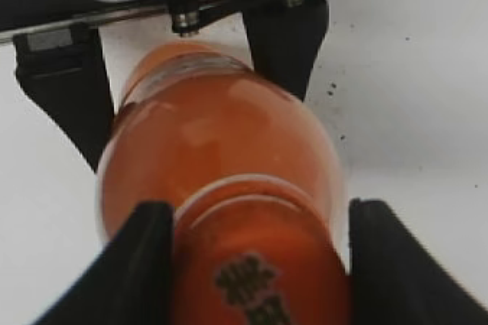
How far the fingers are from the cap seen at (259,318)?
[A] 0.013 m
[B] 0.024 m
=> A
